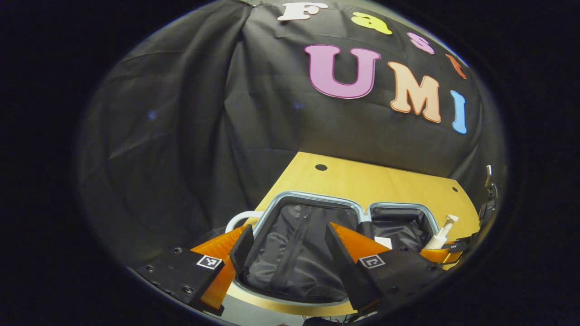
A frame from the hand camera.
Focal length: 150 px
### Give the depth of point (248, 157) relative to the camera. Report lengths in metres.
0.803 m.

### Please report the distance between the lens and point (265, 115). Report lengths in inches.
26.4 in.

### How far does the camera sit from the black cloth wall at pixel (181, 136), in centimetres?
45.8 cm.

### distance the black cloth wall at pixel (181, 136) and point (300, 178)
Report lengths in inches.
20.6 in.

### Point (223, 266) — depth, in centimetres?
6.0 cm.

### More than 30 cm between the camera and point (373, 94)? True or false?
True.

